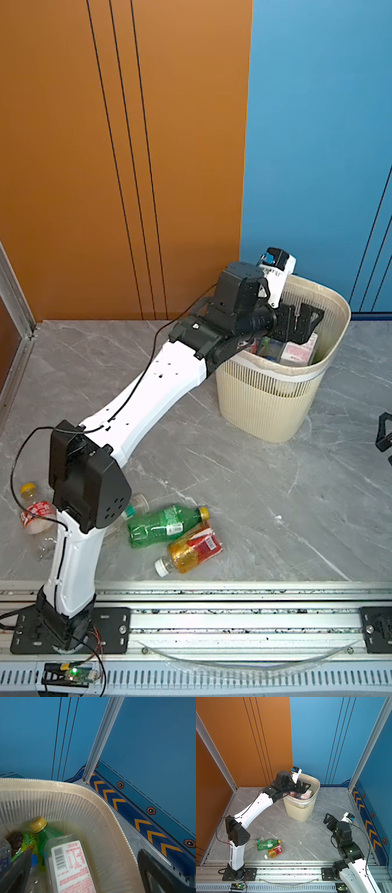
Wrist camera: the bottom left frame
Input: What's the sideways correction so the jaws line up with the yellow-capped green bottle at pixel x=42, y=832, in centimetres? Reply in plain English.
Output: The horizontal offset in the image from the tool tip to the yellow-capped green bottle at pixel x=42, y=832 is 8.6 centimetres to the left.
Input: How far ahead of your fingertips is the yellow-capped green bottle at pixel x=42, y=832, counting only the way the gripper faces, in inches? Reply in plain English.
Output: In the pointing direction, the distance still to close between the jaws and the yellow-capped green bottle at pixel x=42, y=832 is 4.3 inches.
